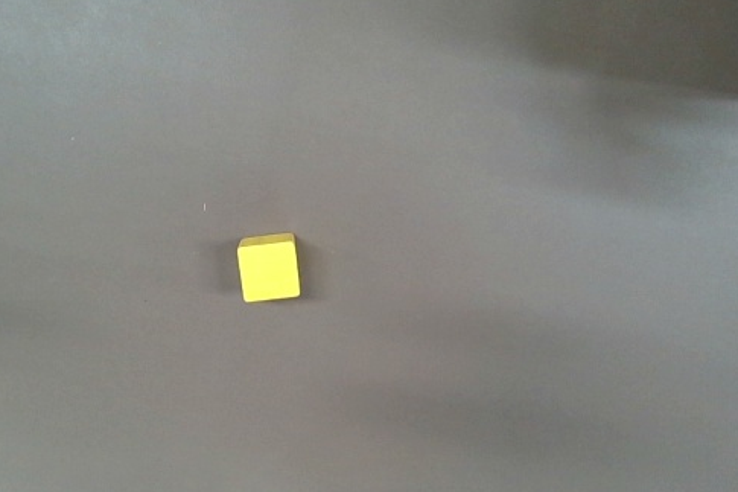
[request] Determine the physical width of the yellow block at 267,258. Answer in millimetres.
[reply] Approx. 48 millimeters.
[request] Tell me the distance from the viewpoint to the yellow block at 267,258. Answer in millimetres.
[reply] Approx. 505 millimeters.
